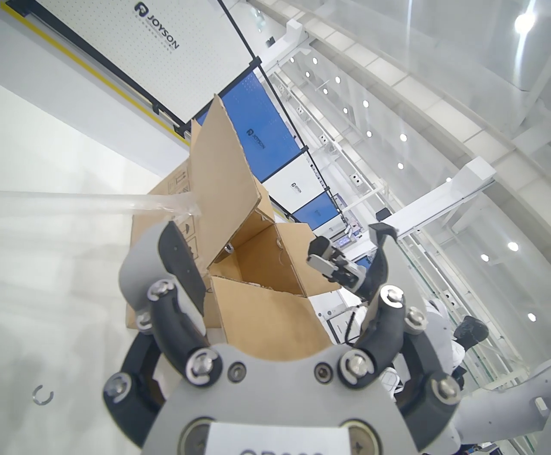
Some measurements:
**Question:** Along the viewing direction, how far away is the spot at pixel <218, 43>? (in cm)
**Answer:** 177 cm.

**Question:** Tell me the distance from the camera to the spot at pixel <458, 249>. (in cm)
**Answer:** 577 cm.

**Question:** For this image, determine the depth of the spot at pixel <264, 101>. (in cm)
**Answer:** 235 cm.

